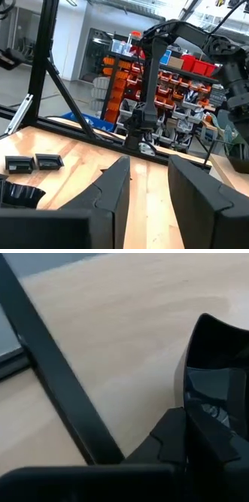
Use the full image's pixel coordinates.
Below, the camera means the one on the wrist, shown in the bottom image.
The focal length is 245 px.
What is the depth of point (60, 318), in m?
0.140
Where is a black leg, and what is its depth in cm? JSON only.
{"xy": [44, 366], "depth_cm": 12.8}
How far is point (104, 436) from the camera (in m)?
0.125
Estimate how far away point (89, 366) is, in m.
0.136
